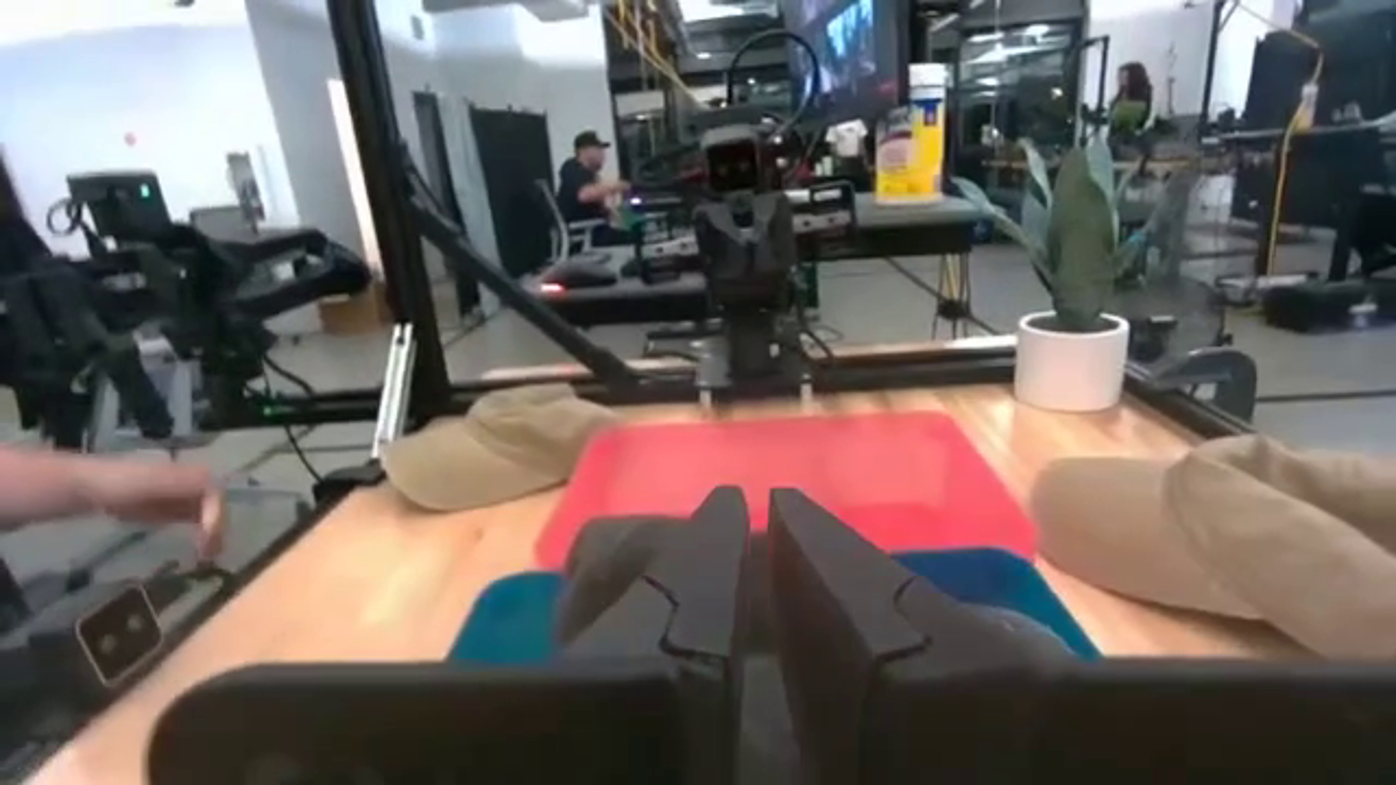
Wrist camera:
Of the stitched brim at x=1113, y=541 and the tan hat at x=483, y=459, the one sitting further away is the tan hat.
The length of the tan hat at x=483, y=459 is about 0.183 m.
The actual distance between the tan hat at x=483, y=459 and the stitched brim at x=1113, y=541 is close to 0.457 m.
